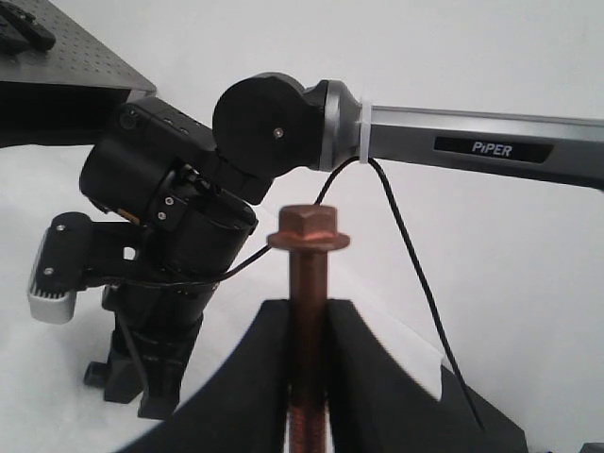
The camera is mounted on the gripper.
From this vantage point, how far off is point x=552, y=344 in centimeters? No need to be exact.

69 centimeters

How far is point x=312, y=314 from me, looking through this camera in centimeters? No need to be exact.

10 centimeters

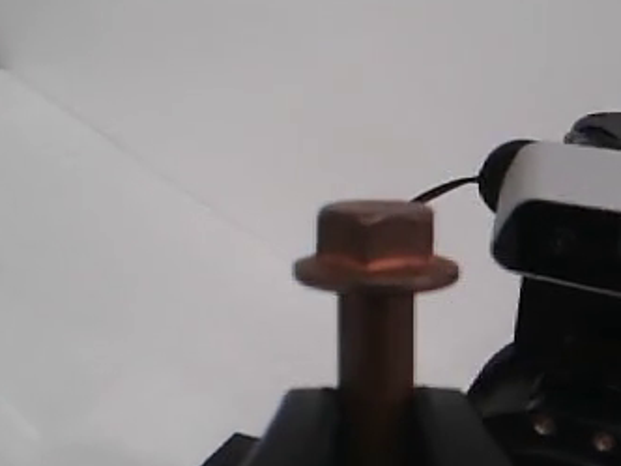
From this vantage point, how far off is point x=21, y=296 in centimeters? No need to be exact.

53 centimeters

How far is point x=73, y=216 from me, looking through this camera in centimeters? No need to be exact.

66 centimeters

